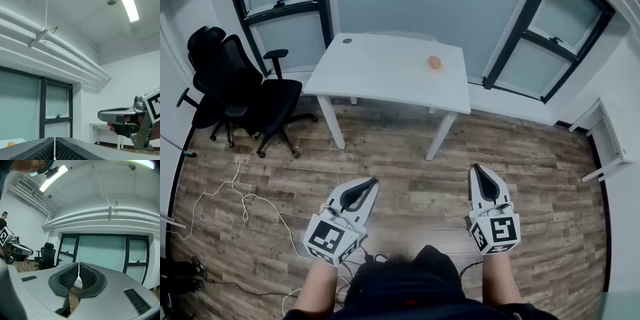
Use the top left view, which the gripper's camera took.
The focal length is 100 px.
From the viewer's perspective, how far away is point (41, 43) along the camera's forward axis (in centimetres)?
124.1

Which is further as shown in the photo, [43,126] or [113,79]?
[113,79]

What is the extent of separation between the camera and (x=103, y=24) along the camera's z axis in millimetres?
2641

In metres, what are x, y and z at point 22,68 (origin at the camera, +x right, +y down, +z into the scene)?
(-0.915, -0.209, 1.411)

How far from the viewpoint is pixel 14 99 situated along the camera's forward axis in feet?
4.447

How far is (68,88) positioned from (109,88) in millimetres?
1309

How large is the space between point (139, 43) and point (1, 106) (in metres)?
3.731

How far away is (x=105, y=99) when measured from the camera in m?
3.036

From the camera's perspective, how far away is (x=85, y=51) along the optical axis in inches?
111.53

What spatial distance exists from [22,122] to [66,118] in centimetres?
107.1

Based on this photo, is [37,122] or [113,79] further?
[113,79]

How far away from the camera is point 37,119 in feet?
5.378

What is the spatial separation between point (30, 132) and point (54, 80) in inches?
46.13

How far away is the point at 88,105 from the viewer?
8.658 feet

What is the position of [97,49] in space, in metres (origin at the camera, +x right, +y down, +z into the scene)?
(0.604, -1.059, 3.454)

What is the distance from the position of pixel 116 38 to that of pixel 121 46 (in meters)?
0.324

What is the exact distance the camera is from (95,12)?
2244 mm

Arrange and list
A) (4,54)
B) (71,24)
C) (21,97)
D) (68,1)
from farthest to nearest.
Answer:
(71,24) → (68,1) → (21,97) → (4,54)

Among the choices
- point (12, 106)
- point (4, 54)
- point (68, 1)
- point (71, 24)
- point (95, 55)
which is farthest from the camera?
point (95, 55)

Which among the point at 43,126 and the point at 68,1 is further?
the point at 68,1

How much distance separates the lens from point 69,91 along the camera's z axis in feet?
8.255

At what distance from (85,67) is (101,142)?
90.59 inches

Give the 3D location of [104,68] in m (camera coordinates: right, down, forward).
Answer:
(0.795, -0.386, 3.313)
